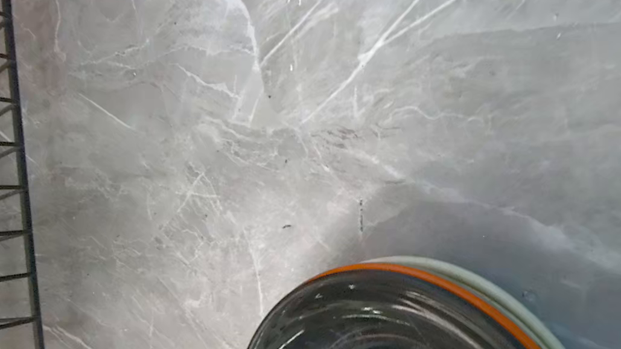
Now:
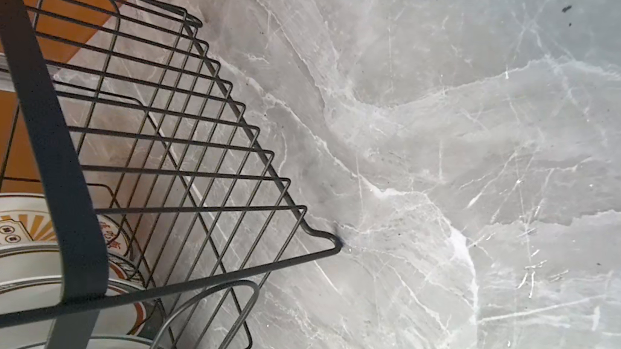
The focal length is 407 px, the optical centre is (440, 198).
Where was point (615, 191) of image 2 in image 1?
out of view
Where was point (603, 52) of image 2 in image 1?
out of view
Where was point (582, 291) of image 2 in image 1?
out of view
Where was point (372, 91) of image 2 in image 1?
out of view
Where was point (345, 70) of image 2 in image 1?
out of view
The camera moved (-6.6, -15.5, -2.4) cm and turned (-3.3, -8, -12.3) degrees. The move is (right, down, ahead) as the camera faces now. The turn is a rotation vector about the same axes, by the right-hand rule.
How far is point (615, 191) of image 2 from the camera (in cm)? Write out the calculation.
In image 1: out of view, so can't triangulate
Estimated depth ~ 19.3 cm
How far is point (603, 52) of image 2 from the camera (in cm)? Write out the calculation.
In image 1: out of view, so can't triangulate
Estimated depth ~ 19.7 cm
